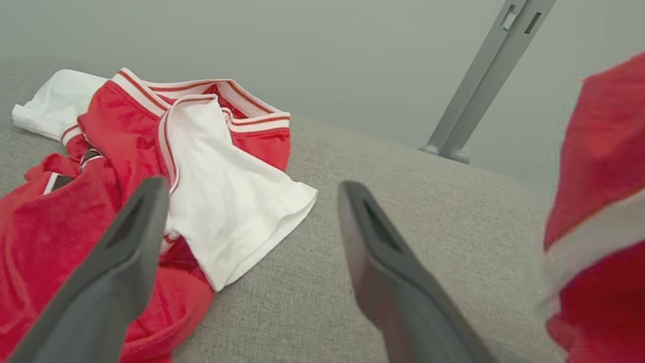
What is the distance between the camera and the surface at (487, 292)?
Answer:
The depth is 0.315 meters.
What distance separates the surface at (384, 142) from the camera?
Answer:
The surface at (384, 142) sits about 0.476 meters away.
Estimate the distance between the camera and the surface at (1, 219).
Answer:
Its depth is about 0.181 meters.
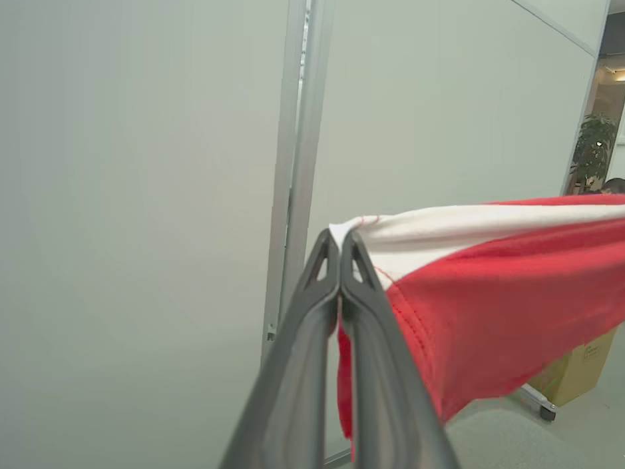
What is the distance between the camera and the surface at (114, 28)?
Answer:
The depth is 0.382 meters.
What distance separates the surface at (114, 376) from the camera?
Answer:
The surface at (114, 376) sits about 0.489 meters away.
Estimate the distance between the camera and the surface at (32, 166).
Answer:
Its depth is about 0.375 meters.
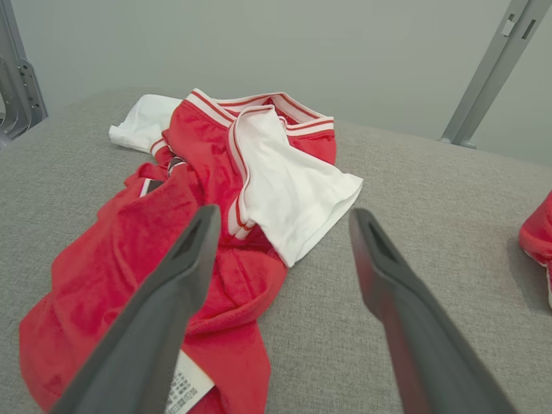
What is the distance between the camera and the surface at (10, 126)?
Answer:
The depth is 0.775 meters.
What distance separates the surface at (502, 241) from the camera?
Answer:
The surface at (502, 241) sits about 0.275 meters away.
Estimate the distance between the camera and the surface at (374, 13).
Answer:
Its depth is about 0.569 meters.
